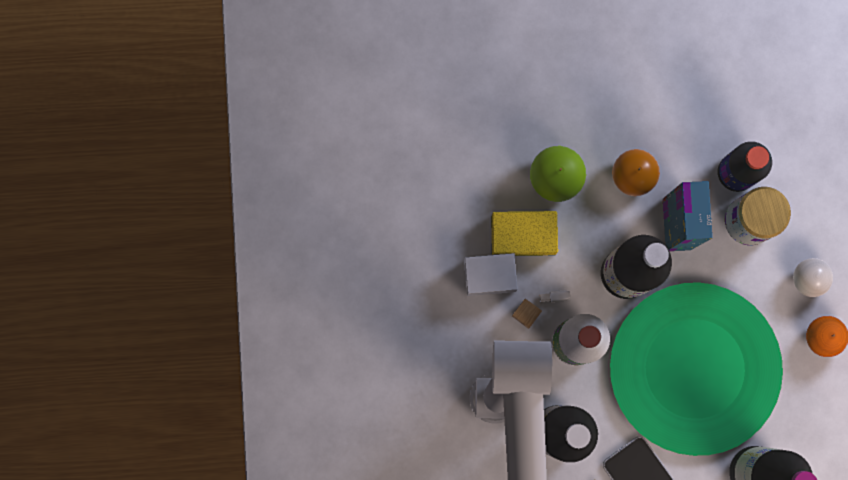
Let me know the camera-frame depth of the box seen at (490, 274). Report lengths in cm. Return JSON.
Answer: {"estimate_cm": 222}
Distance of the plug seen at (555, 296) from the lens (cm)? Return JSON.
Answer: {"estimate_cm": 226}
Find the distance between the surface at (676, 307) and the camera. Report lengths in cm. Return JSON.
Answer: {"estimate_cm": 225}
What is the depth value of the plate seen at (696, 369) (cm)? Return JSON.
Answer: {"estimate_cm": 225}
